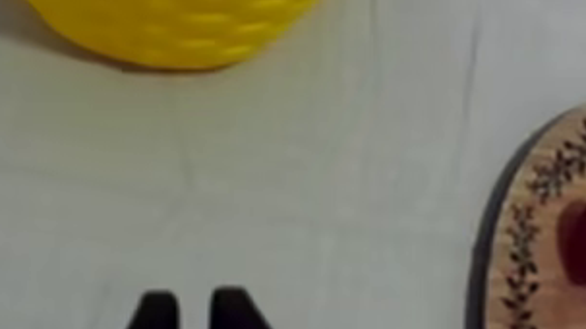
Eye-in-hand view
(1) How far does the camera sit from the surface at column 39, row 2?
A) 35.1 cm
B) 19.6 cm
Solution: A)
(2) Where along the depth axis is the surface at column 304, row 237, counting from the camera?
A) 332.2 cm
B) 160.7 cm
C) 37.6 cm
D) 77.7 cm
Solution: C)
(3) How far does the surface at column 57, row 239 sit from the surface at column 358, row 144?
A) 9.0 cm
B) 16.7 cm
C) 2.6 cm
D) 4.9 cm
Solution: B)
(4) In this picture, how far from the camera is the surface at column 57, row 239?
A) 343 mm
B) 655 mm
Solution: A)
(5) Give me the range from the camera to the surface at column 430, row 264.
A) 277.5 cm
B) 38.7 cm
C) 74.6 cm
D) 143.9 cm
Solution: B)
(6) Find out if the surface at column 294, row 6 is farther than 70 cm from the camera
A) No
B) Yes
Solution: A)
